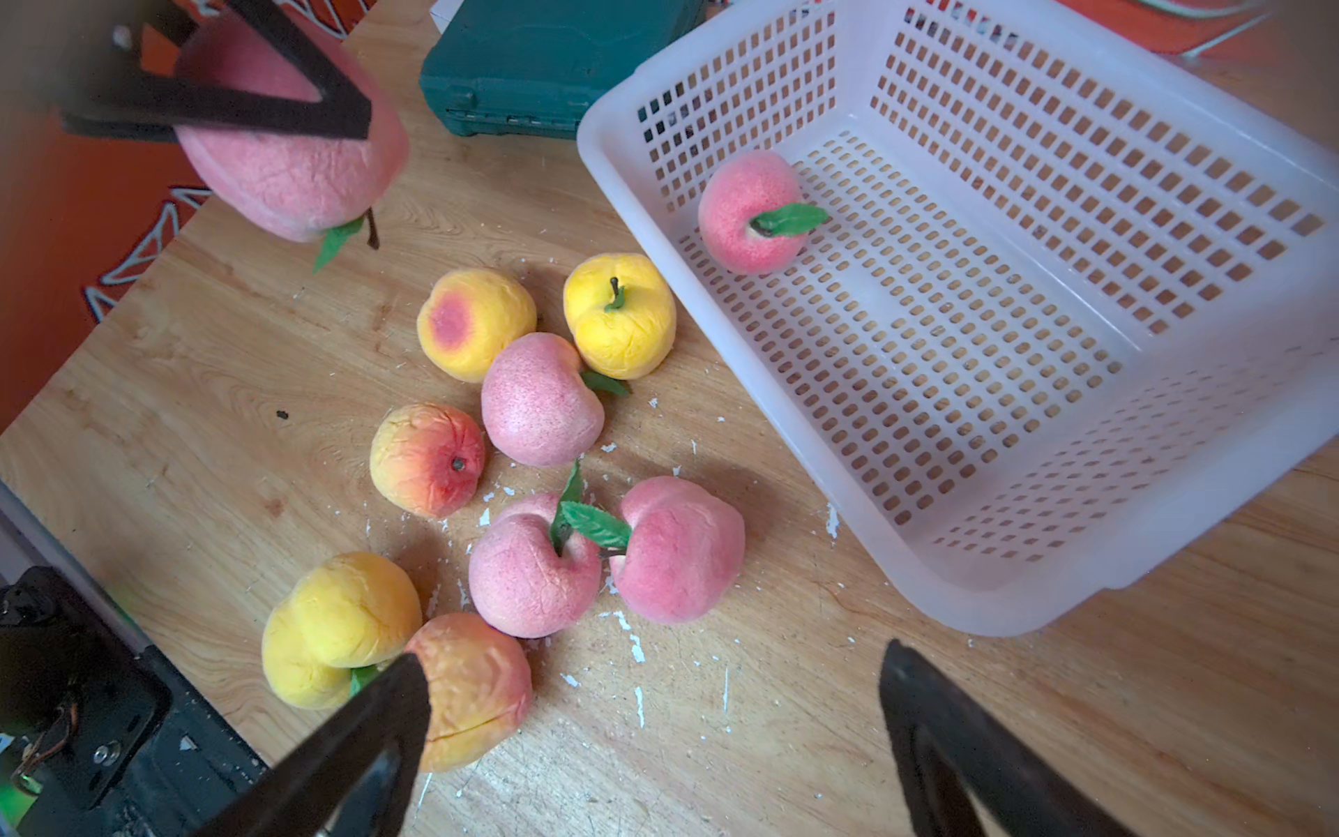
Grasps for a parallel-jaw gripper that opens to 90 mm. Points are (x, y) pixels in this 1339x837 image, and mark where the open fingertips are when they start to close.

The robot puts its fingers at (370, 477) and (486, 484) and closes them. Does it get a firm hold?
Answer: Yes

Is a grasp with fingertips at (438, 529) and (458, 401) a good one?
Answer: Yes

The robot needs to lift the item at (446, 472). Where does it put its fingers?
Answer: [[414, 531], [456, 398]]

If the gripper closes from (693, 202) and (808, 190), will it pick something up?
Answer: Yes

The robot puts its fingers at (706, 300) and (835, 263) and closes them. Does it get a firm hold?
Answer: No

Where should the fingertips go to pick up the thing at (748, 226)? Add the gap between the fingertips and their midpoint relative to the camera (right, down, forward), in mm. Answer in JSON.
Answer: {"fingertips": [[690, 229], [808, 200]], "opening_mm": 81, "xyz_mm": [64, -124, 322]}

